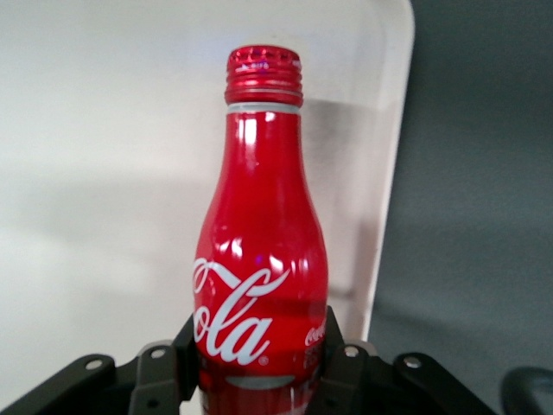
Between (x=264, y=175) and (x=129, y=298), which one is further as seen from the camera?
(x=129, y=298)

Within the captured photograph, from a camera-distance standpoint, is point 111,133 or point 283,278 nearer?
point 283,278

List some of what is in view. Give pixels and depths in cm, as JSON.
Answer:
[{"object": "bottle", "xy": [259, 250], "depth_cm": 10.2}, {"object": "tray", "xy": [104, 155], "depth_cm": 18.3}]

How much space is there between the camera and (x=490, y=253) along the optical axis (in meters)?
0.174

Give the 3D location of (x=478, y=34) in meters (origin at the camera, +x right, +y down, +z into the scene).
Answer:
(0.099, -0.087, 0.166)

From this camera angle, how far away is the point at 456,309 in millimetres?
178

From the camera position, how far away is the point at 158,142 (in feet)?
0.591

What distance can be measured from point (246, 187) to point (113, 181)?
113 millimetres

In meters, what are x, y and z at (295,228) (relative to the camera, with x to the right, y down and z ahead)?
(0.005, 0.007, 0.106)

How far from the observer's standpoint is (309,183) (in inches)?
6.95

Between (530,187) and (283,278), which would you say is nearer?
(283,278)

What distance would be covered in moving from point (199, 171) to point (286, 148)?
0.085 m

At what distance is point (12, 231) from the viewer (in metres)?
0.189

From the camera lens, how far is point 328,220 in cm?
17.7

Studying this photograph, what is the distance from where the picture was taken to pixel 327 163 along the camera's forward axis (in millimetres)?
175

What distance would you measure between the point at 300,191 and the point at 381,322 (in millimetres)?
109

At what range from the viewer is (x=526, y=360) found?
0.178 m

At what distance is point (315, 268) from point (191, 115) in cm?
11.4
